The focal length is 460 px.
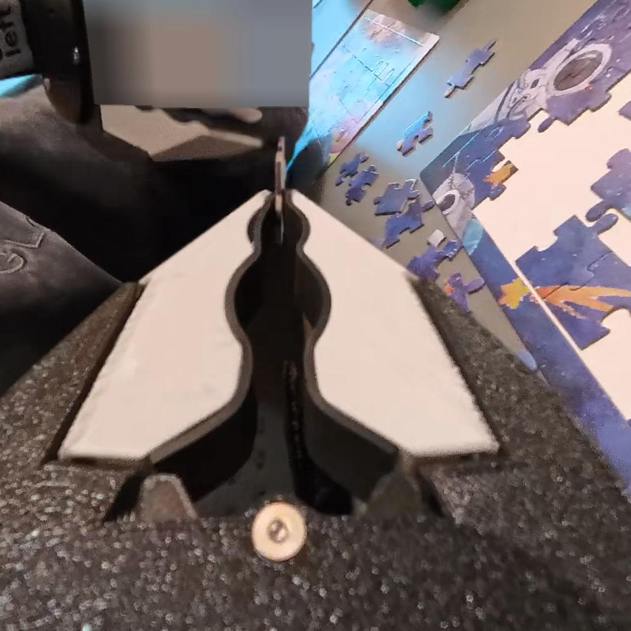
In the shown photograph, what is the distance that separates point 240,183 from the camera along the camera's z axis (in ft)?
1.376

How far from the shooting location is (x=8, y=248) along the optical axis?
302mm

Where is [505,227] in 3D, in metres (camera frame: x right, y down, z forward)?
(0.095, -0.046, 0.232)

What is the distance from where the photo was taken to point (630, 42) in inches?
8.52

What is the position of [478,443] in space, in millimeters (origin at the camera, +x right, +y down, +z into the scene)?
(23, 17, 70)

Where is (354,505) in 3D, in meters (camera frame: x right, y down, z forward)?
(0.016, 0.084, 0.230)

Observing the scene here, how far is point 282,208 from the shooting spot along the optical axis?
126mm

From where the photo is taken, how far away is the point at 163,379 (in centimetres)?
7.5

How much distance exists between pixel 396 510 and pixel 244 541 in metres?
0.019

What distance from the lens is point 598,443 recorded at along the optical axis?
16.3 centimetres

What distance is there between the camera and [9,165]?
0.335 meters

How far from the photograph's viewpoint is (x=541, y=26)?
0.916 feet

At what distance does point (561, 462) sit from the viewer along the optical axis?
0.069m
